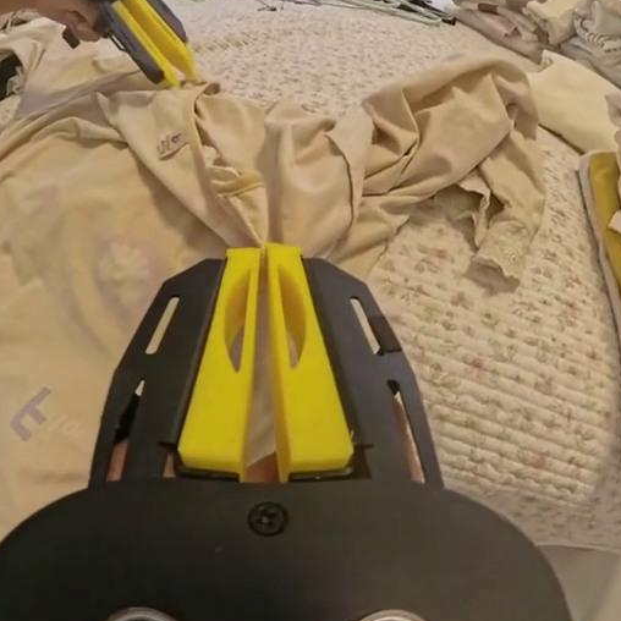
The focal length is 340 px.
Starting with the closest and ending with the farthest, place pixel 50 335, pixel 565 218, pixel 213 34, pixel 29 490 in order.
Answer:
pixel 29 490 < pixel 50 335 < pixel 565 218 < pixel 213 34

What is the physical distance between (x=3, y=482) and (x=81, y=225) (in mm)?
242

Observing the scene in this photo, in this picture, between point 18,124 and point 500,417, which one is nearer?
point 500,417

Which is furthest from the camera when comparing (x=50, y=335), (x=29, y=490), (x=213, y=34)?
(x=213, y=34)

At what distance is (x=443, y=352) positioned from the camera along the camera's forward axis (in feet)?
0.814

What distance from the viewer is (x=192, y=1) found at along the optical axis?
2.810 feet

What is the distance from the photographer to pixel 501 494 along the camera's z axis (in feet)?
0.804

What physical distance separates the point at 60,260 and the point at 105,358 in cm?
10.5

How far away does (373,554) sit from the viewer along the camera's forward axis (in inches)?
1.87

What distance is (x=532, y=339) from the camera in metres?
0.252

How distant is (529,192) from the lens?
0.310 m

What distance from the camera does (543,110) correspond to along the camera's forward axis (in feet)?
1.431

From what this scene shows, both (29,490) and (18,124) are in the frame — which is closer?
(29,490)

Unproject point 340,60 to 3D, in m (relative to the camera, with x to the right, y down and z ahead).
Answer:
(0.068, -0.458, 0.534)

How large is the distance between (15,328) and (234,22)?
89.8 centimetres

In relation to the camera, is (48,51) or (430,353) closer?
(430,353)

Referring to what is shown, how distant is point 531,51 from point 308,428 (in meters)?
1.133

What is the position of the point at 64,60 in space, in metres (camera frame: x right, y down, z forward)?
(-0.442, -0.441, 0.410)

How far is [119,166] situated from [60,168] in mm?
104

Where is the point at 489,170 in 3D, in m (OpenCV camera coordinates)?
(0.184, -0.132, 0.305)

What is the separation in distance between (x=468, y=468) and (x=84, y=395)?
1.029ft

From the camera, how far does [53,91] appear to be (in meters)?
0.397

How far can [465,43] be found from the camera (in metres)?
0.701
